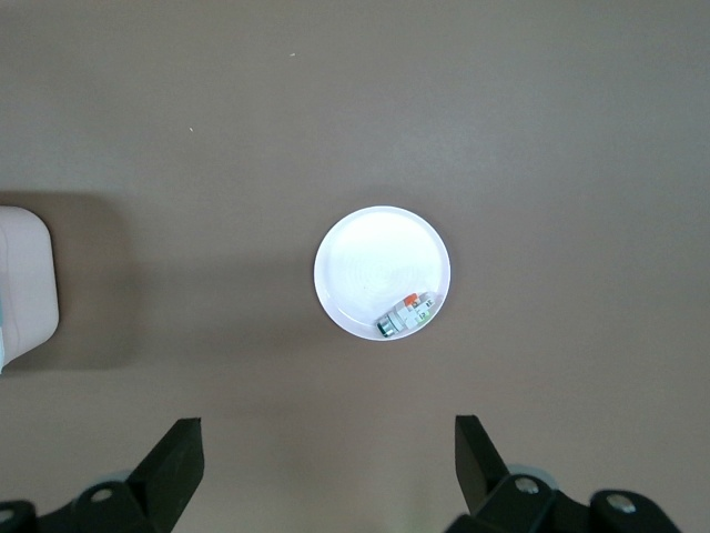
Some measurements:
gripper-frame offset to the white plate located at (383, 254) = 50 mm right / 28 mm up / 433 mm forward
